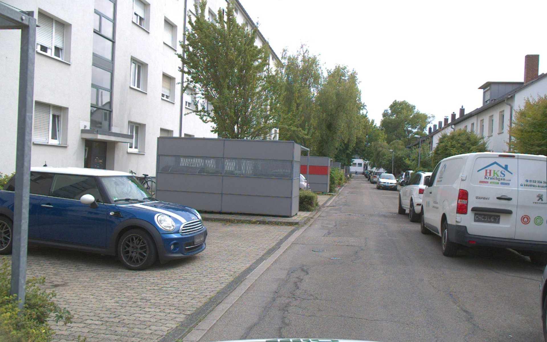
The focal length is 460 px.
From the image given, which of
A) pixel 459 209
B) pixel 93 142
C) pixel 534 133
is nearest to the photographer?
pixel 459 209

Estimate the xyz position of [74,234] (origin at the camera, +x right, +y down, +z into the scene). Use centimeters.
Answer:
(-320, 99, 723)

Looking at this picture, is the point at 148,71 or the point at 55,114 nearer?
the point at 55,114

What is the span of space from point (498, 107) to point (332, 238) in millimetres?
24969

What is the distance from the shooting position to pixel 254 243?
376 inches

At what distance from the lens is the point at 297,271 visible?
23.0ft

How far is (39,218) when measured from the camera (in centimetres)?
733

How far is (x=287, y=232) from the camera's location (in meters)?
11.2

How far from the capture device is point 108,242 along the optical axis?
7103mm

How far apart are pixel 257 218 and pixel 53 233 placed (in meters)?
6.88

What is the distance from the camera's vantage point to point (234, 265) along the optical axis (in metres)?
7.42

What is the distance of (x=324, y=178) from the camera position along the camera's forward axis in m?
30.1

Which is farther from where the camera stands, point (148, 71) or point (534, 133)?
point (148, 71)

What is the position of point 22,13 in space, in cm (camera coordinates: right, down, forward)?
(-149, -86, 269)

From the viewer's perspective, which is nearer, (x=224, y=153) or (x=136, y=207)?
(x=136, y=207)

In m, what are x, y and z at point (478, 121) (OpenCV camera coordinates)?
(15.60, -3.45, 35.72)

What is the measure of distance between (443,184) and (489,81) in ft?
102

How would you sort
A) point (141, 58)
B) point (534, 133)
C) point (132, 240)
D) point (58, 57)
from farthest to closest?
point (141, 58) → point (58, 57) → point (534, 133) → point (132, 240)

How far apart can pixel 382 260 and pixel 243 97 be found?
1245cm

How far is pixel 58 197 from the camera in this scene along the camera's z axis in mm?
7354

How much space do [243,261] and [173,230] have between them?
1326mm

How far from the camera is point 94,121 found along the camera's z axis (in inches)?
784

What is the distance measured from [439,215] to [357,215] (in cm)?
615
